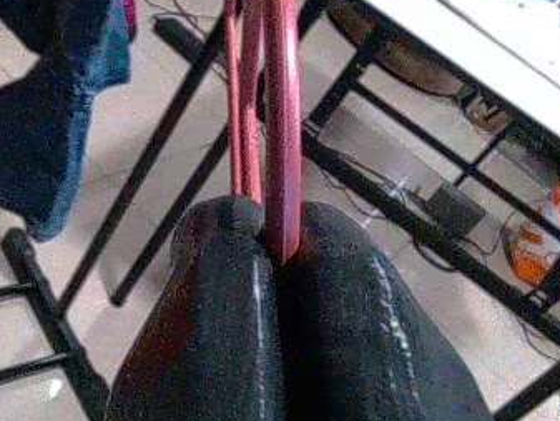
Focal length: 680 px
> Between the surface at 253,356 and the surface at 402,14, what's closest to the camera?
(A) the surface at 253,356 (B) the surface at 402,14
(A)
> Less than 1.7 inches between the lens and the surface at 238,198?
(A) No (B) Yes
(A)
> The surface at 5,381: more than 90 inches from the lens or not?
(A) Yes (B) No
(B)
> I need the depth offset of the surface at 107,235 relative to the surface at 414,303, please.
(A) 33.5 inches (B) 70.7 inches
(A)
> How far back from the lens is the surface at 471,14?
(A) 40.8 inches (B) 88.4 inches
(A)
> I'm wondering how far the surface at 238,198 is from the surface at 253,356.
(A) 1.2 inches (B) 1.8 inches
(A)
